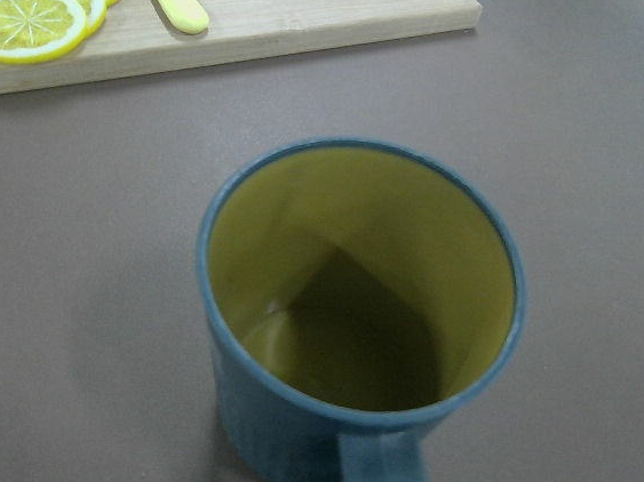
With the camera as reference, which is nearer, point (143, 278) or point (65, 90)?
point (143, 278)

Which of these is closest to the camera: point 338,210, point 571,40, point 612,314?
point 338,210

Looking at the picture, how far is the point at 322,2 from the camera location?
0.34m

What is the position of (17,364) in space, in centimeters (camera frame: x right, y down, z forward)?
(-11.4, 4.7, 20.0)

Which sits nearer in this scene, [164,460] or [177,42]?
[164,460]

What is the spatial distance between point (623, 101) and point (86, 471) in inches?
14.75

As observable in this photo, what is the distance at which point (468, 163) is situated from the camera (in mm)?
298

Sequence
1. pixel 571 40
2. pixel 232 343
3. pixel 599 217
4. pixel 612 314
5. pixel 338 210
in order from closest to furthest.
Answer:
pixel 232 343 < pixel 338 210 < pixel 612 314 < pixel 599 217 < pixel 571 40

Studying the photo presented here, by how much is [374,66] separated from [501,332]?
9.85 inches

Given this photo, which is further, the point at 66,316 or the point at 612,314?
the point at 612,314

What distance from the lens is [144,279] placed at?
229 millimetres

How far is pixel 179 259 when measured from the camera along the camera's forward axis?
237mm

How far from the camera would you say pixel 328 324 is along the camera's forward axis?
0.727 feet

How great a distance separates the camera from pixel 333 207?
0.17 metres

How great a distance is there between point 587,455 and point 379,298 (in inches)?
4.07

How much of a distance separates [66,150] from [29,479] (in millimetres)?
155

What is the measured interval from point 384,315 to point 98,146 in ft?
0.56

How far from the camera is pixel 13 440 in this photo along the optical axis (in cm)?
18.5

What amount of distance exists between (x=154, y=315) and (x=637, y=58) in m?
0.38

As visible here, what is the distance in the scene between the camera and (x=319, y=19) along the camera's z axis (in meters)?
0.33

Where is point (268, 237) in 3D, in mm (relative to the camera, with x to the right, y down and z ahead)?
(-18, -1, 174)

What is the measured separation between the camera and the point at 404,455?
114mm

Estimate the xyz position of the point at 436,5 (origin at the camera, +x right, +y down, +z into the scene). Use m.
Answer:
(0.079, -0.162, 0.364)
